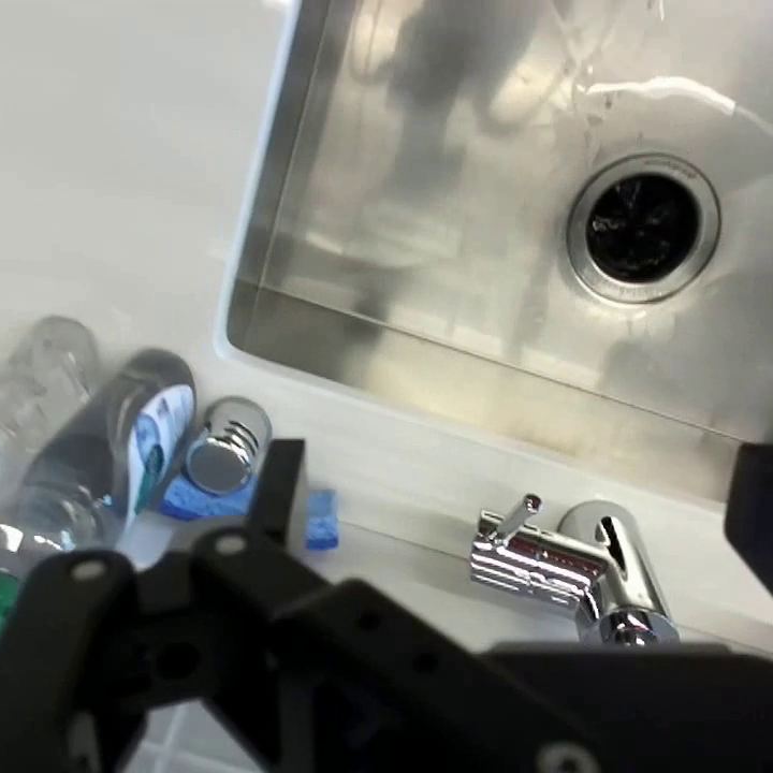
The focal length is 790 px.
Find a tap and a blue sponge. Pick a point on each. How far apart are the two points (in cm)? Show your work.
Tap: at (578, 567), depth ≈ 46.7 cm
Blue sponge: at (191, 506), depth ≈ 47.2 cm
Difference across the image ≈ 23.3 cm
Depth difference = 47.2 - 46.7 = 0.5 cm
Straight-line distance = √(difference across the image² + depth difference²) = √(23.3² + 0.5²) = 23.3 cm
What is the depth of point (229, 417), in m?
0.499
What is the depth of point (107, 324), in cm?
50.3
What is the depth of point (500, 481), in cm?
52.6
